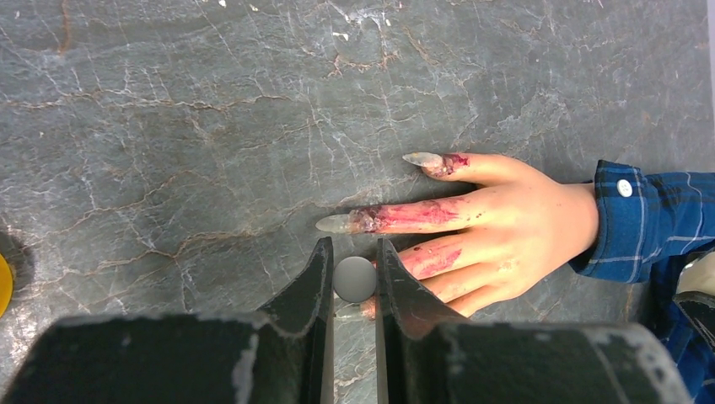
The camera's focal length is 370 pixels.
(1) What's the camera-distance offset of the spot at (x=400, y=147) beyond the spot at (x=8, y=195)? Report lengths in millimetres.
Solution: 89
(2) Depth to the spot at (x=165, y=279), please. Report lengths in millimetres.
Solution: 140
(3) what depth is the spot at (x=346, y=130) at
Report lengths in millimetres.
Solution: 186
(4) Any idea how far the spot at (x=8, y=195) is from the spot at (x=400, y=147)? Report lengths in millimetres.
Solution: 164
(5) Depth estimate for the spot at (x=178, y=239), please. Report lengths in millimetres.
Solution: 142
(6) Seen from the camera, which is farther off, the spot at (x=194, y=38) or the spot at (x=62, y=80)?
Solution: spot at (x=194, y=38)
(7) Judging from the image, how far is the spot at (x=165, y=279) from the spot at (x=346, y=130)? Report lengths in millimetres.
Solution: 106
